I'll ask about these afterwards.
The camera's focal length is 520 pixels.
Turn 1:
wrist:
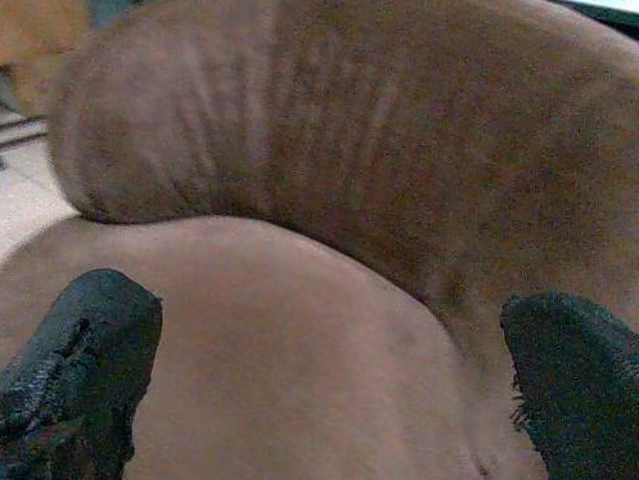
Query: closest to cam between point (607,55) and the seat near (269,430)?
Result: That would be the seat near (269,430).
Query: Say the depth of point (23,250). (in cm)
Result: Point (23,250) sits about 68.9cm away.
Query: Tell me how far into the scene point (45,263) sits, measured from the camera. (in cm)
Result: Roughly 64.8cm from the viewpoint.
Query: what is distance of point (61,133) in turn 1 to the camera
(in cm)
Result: Maybe 68.5cm.
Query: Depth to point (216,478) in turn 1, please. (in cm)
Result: 43.3cm.
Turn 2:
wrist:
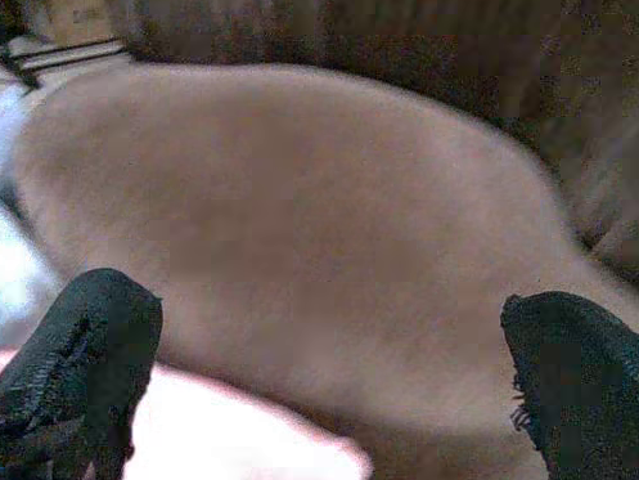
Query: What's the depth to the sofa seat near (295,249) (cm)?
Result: Close to 38.7cm.
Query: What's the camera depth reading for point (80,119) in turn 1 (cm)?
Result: It's roughly 67.6cm from the lens.
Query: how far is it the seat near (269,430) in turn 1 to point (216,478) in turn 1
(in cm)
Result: 6.3cm or so.
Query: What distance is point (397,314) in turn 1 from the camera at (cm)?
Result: Approximately 64.9cm.
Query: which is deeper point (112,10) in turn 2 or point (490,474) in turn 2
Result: Point (112,10) in turn 2 is further away.
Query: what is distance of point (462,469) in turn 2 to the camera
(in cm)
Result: Estimated at 36.2cm.
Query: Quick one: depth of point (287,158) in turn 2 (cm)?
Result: It's 47.2cm away.
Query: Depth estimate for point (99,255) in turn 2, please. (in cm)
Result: About 39.0cm.
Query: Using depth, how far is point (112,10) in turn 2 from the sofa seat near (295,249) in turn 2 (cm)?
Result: My estimate is 51.6cm.
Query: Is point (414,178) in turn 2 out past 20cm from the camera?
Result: yes
